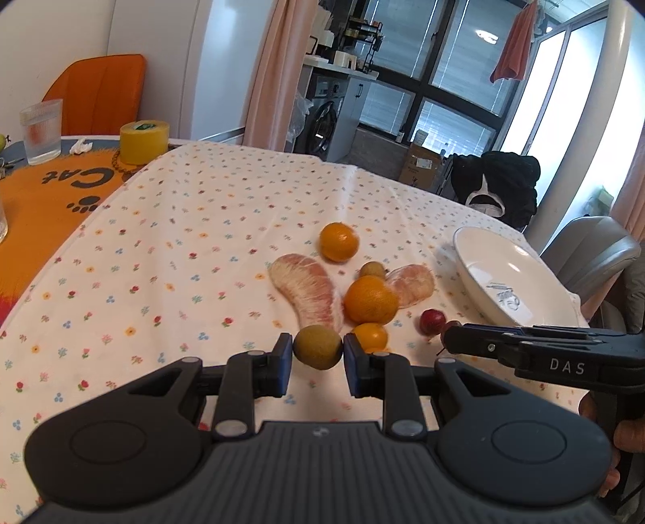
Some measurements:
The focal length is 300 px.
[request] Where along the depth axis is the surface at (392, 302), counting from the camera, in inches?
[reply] around 8.9 inches
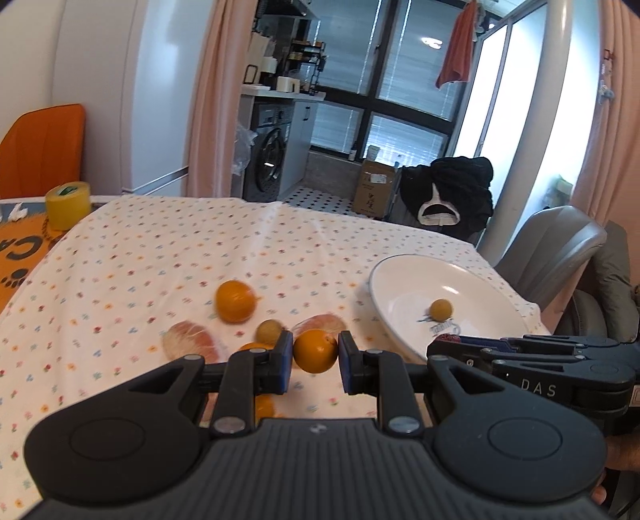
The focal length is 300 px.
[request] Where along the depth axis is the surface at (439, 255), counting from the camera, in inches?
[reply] around 19.1 inches
